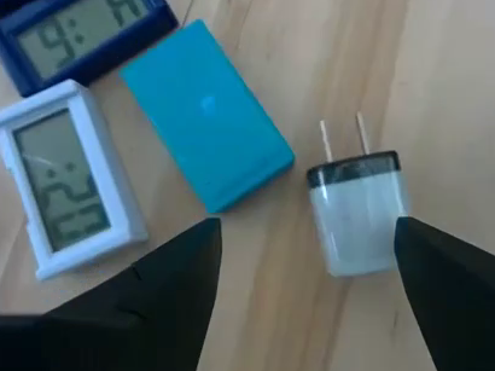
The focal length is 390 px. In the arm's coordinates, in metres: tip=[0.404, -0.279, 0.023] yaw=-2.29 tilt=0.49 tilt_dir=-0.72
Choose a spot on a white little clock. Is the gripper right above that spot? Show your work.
White little clock: at (69, 178)
Where the gripper would land: (304, 228)
Offset right in the image: about -0.082 m
Offset up in the image: about 0.018 m
Image right, in the arm's axes = (cos(yaw), sin(yaw)) = (cos(-2.29), sin(-2.29)) = (-0.659, -0.752)
Image up, in the arm's axes = (-sin(yaw), cos(yaw)) = (0.752, -0.659)
Move = offset right * image right + offset up * image up = -0.082 * (-0.659, -0.752) + 0.018 * (0.752, -0.659) = (0.068, 0.050) m
Goal = tip + move = (0.404, -0.279) + (0.068, 0.050) = (0.472, -0.229) m
Distance to move = sqrt(0.068^2 + 0.050^2) = 0.084 m
Lined up (within 0.02 m)? 0.084 >= 0.02, so no
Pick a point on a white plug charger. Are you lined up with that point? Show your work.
White plug charger: at (360, 214)
Where the gripper would land: (304, 228)
Offset right in the image: about 0.014 m
Offset up in the image: about 0.005 m
Image right, in the arm's axes = (cos(yaw), sin(yaw)) = (cos(-2.29), sin(-2.29)) = (-0.659, -0.752)
Image up, in the arm's axes = (-sin(yaw), cos(yaw)) = (0.752, -0.659)
Move = offset right * image right + offset up * image up = 0.014 * (-0.659, -0.752) + 0.005 * (0.752, -0.659) = (-0.005, -0.014) m
Goal = tip + move = (0.404, -0.279) + (-0.005, -0.014) = (0.399, -0.293) m
Distance to move = sqrt((-0.005)^2 + (-0.014)^2) = 0.015 m
Lined up (within 0.02 m)? 0.015 < 0.02, so yes
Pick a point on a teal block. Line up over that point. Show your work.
Teal block: at (210, 114)
Where the gripper would land: (304, 228)
Offset right in the image: about -0.033 m
Offset up in the image: about 0.039 m
Image right, in the arm's axes = (cos(yaw), sin(yaw)) = (cos(-2.29), sin(-2.29)) = (-0.659, -0.752)
Image up, in the arm's axes = (-sin(yaw), cos(yaw)) = (0.752, -0.659)
Move = offset right * image right + offset up * image up = -0.033 * (-0.659, -0.752) + 0.039 * (0.752, -0.659) = (0.051, -0.001) m
Goal = tip + move = (0.404, -0.279) + (0.051, -0.001) = (0.455, -0.280) m
Distance to move = sqrt(0.051^2 + (-0.001)^2) = 0.051 m
Lined up already (within 0.02 m)? 0.051 >= 0.02, so no
